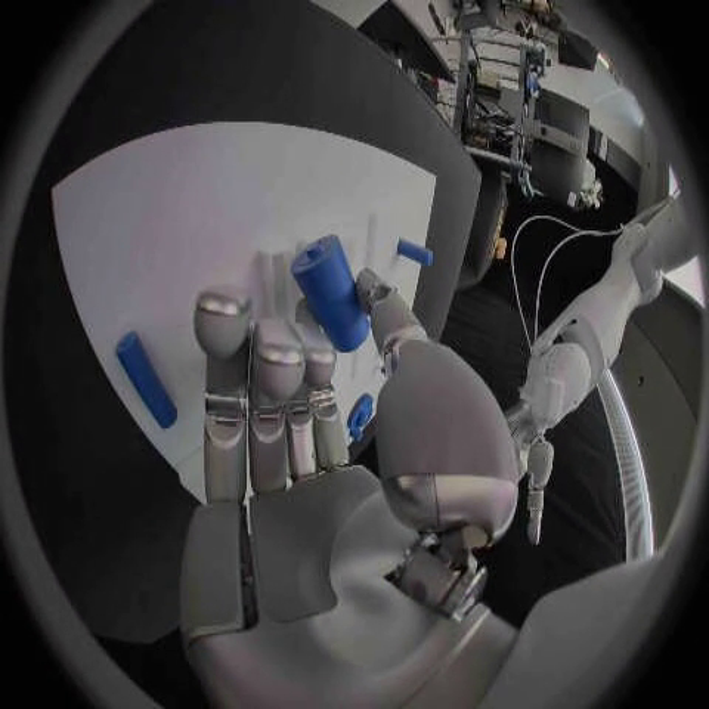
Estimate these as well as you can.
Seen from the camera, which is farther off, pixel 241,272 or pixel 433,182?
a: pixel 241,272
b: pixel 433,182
b
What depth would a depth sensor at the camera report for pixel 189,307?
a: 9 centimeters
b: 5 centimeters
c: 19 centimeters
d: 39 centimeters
a
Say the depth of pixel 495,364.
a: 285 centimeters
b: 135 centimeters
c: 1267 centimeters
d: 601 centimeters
b
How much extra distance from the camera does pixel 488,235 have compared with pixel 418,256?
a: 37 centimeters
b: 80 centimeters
b
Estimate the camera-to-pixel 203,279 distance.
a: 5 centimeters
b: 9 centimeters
b
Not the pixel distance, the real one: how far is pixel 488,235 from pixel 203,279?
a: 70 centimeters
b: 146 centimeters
b
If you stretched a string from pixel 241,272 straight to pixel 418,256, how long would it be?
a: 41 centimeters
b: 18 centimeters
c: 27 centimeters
b
